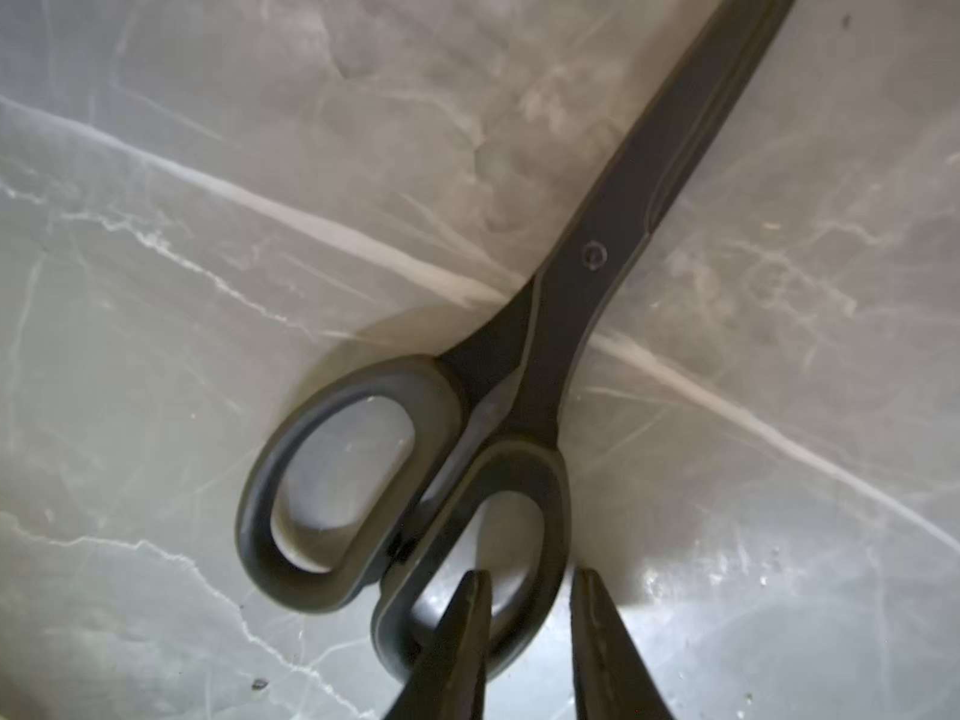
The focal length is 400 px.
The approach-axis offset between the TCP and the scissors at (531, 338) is 0.5 inches.
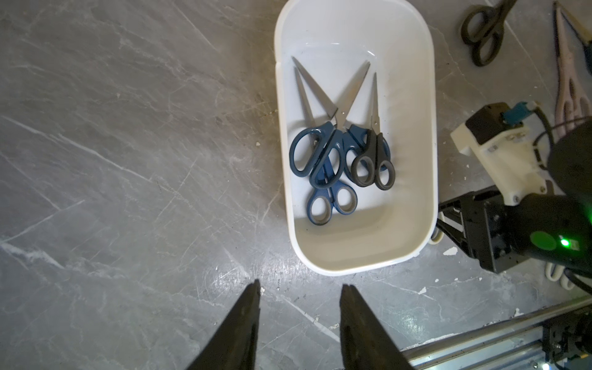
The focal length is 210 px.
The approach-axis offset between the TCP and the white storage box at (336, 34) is 8.4 inches.
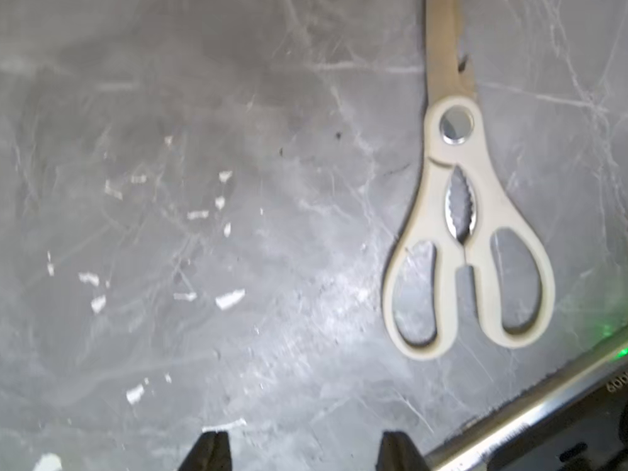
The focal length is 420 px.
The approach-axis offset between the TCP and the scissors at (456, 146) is 5.0 inches.
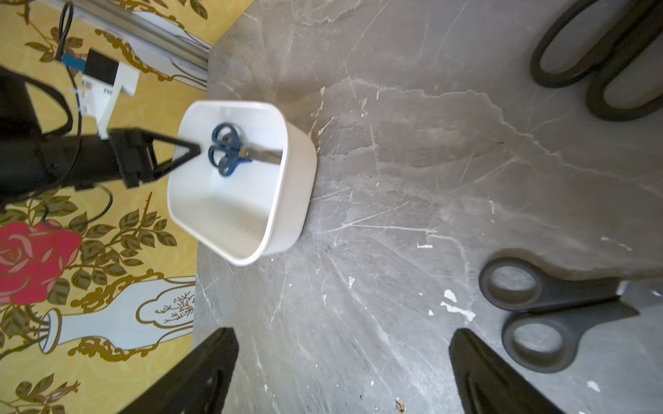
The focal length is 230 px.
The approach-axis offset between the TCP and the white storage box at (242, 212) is 9.7 inches.
